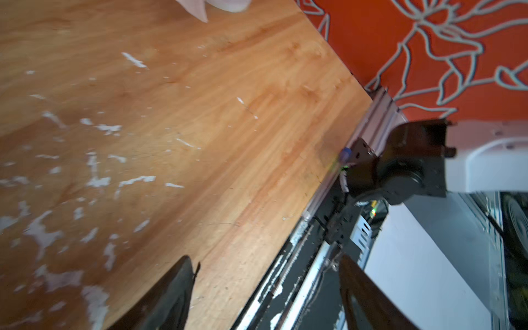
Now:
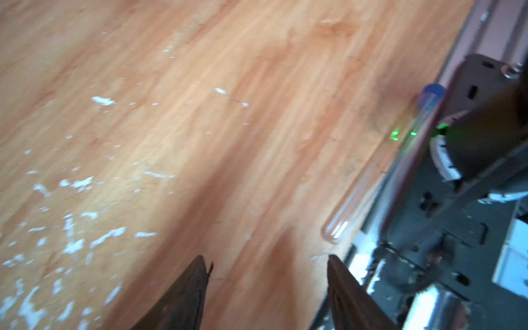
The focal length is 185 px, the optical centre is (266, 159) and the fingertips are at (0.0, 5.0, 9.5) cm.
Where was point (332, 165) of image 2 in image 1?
[298, 171]
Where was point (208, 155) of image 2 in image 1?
[228, 142]
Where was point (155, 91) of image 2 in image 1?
[189, 77]
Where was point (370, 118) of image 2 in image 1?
[318, 152]
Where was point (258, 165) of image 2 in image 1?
[260, 159]
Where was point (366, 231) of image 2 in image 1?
[309, 210]
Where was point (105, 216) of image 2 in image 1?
[135, 163]
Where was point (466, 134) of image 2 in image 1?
[353, 173]
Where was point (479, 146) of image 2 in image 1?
[359, 180]
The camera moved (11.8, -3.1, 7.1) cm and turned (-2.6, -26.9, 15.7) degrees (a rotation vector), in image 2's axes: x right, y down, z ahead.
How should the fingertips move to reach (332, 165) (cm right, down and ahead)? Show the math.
Same point in image 1: (298, 171)
Lens distortion: small
Corrected for the turn = (298, 171) rotated by (2.6, 26.9, -15.7) degrees = (404, 139)
Disparity in x = 404 - 332 = 72 px
Pixels from centre = 404 - 266 = 138 px
Depth = (focal length * move right - pixels from centre * move ahead) / disparity = (185 * 11.8 - 138 * 7.1) / 72 = (2183 - 979.8) / 72 = 1203.2 / 72 = 16.7 cm
Right of the camera = (x - centre x) * depth / focal length = (332 - 266) * 16.7 / 185 = 6.0 cm
Down from the camera = (y - centre y) * depth / focal length = (165 - 159) * 16.7 / 185 = 0.5 cm
Offset = (right, down, depth) - fingertips = (6.0, 0.5, 16.7) - (0.0, 5.0, 9.5) = (6.0, -4.5, 7.2) cm
Between the fingers? no
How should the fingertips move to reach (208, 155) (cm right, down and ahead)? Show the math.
Same point in image 1: (228, 142)
Lens distortion: small
Corrected for the turn = (228, 142) rotated by (2.6, 26.9, -15.7) degrees = (311, 132)
Disparity in x = 311 - 208 = 103 px
Pixels from centre = 311 - 266 = 45 px
Depth = (focal length * move right - pixels from centre * move ahead) / disparity = (185 * 11.8 - 45 * 7.1) / 103 = (2183 - 319.5) / 103 = 1863.5 / 103 = 18.1 cm
Right of the camera = (x - centre x) * depth / focal length = (208 - 266) * 18.1 / 185 = -5.7 cm
Down from the camera = (y - centre y) * depth / focal length = (155 - 159) * 18.1 / 185 = -0.4 cm
Offset = (right, down, depth) - fingertips = (-5.7, -0.4, 18.1) - (0.0, 5.0, 9.5) = (-5.7, -5.4, 8.6) cm
Between the fingers? no
